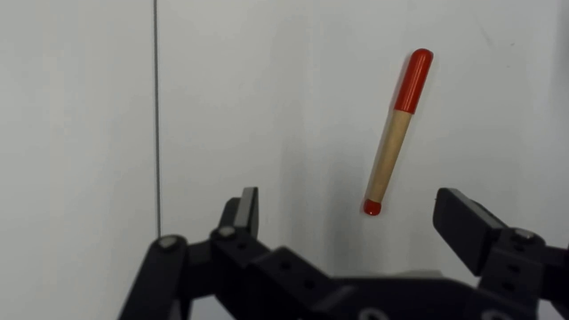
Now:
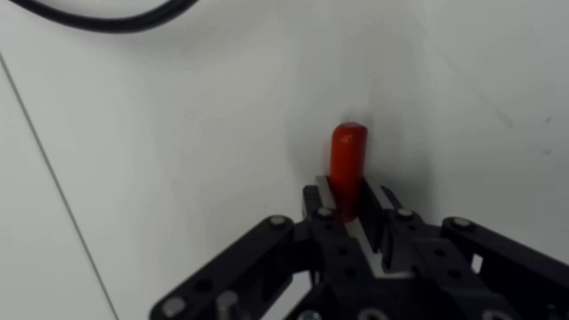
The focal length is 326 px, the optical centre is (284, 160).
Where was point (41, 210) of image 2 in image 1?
[137, 34]
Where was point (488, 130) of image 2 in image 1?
[482, 48]
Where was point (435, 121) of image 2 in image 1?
[451, 33]
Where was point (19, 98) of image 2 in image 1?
out of view
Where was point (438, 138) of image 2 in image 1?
[451, 46]
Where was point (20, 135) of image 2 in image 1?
out of view
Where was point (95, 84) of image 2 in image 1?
out of view
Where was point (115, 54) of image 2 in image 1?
out of view
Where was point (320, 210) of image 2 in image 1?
on the gripper
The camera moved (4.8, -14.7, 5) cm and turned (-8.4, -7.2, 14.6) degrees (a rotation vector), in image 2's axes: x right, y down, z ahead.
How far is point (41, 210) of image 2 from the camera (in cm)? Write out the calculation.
Match in image 1: (137, 34)
Lens distortion: small
Without the rotation = (137, 34) rotated by (8.4, 7.2, -14.6) degrees = (144, 22)
Disparity in y = 22 - 210 = -188 px
Pixels from centre = 22 - 160 = -138 px
Depth = (focal length * move down - pixels from centre * move ahead) / disparity = (326 * (-14.7) - (-138) * 5) / (-188) = (-4792.2 - (-690)) / (-188) = -4102.2 / (-188) = 21.8 cm
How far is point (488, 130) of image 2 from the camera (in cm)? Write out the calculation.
Match in image 1: (482, 48)
Lens distortion: small
Without the rotation = (482, 48) rotated by (8.4, 7.2, -14.6) degrees = (513, -83)
Disparity in y = -83 - 130 = -213 px
Pixels from centre = -83 - 160 = -243 px
Depth = (focal length * move down - pixels from centre * move ahead) / disparity = (326 * (-14.7) - (-243) * 5) / (-213) = (-4792.2 - (-1215)) / (-213) = -3577.2 / (-213) = 16.8 cm
